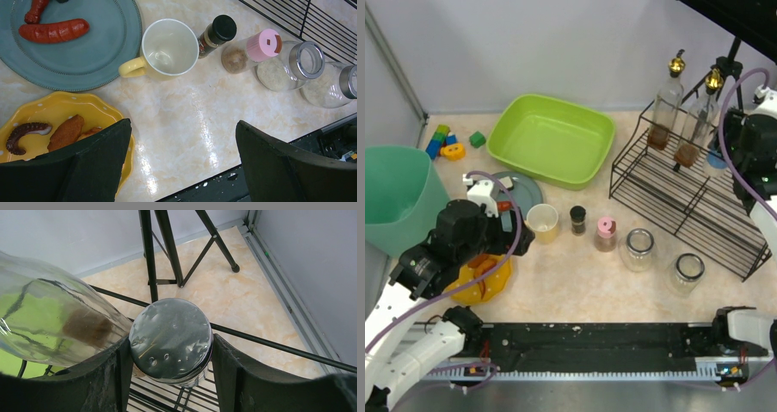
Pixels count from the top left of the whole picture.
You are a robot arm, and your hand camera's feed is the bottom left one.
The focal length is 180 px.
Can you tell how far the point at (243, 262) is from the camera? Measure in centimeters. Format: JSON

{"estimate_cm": 46.7}

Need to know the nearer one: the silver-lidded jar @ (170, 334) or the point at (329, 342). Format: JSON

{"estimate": "silver-lidded jar @ (170, 334)"}

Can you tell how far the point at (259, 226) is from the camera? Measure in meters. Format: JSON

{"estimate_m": 0.519}

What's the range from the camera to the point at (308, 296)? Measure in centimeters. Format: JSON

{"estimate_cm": 41.5}

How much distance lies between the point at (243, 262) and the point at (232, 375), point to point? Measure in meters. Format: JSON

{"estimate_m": 0.432}

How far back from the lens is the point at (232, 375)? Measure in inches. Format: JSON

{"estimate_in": 3.6}

